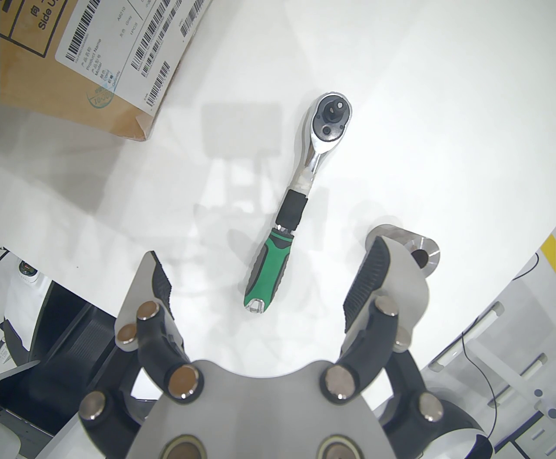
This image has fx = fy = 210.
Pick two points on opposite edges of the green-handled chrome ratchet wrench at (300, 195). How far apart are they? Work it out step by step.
Real size ≈ 20.3 cm
Edge pixels: (256, 312), (339, 93)
Apparent size = √((339 − 256)² + (312 − 93)²) = 234 px
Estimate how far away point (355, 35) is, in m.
0.163
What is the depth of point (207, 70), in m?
0.168
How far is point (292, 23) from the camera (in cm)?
15.9
